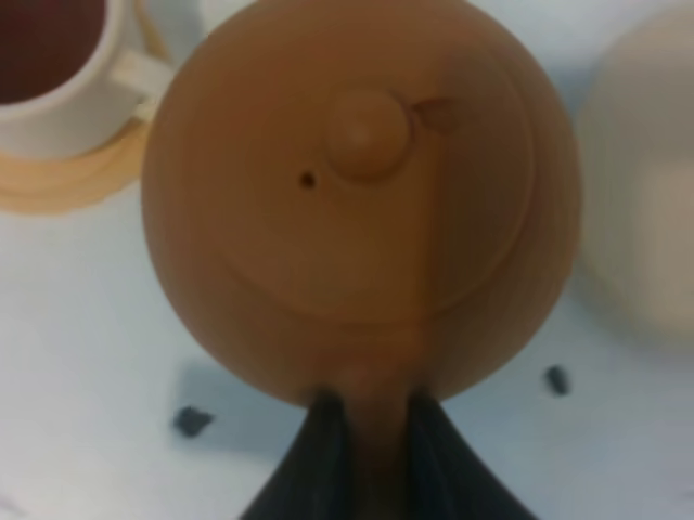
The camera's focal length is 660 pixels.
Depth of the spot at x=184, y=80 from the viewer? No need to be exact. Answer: roughly 0.13 metres
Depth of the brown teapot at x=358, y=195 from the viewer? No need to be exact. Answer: roughly 0.13 metres
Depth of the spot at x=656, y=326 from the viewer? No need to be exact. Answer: roughly 0.21 metres
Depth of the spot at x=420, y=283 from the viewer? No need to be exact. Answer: roughly 0.13 metres
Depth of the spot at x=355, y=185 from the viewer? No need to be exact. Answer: roughly 0.13 metres
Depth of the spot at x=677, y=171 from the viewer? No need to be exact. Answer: roughly 0.21 metres
